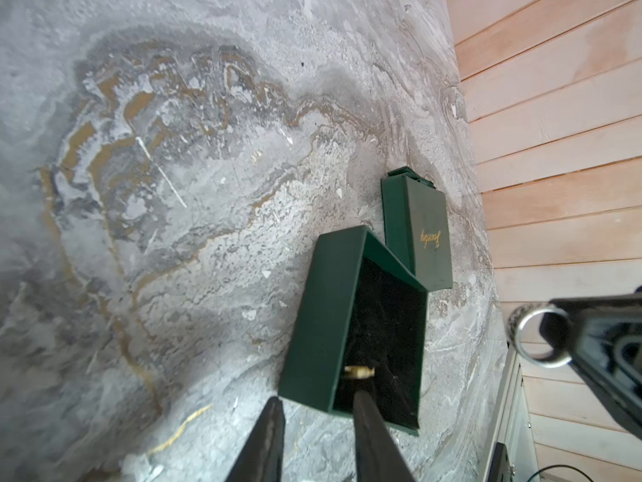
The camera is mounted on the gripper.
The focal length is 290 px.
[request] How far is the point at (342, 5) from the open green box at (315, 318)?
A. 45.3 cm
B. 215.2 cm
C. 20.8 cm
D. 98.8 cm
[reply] C
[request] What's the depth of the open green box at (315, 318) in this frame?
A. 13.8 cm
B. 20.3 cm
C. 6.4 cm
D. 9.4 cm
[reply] A
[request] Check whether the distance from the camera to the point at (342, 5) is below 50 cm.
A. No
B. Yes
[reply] B
